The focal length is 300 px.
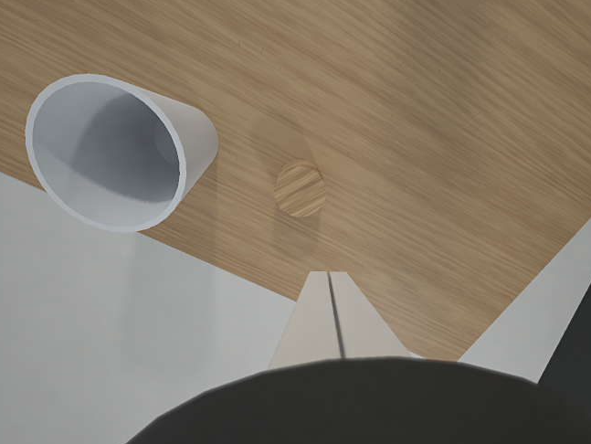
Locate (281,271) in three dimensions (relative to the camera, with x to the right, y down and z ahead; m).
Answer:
(-0.012, 0.046, 0.277)

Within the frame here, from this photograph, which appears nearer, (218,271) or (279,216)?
(279,216)

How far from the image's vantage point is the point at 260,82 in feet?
0.729

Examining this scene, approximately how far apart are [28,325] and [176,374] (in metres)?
0.151

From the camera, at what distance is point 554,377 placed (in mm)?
541

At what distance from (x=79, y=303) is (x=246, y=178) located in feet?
0.680

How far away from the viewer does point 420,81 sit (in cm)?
22.0

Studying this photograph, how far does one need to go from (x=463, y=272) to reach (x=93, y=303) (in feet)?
1.152

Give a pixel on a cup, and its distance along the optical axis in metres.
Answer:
(116, 151), 0.194 metres

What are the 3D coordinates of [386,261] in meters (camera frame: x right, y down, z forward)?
(0.083, 0.036, 0.271)

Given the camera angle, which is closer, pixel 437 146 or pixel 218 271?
pixel 437 146

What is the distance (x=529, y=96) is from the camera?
22.1 centimetres

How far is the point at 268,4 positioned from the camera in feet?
0.674

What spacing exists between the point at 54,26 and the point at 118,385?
335 mm

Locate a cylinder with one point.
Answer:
(300, 188)

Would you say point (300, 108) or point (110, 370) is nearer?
point (300, 108)

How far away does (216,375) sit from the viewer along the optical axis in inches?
12.77

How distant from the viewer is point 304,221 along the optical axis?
25.9 centimetres

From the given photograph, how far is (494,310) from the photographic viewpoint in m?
0.288
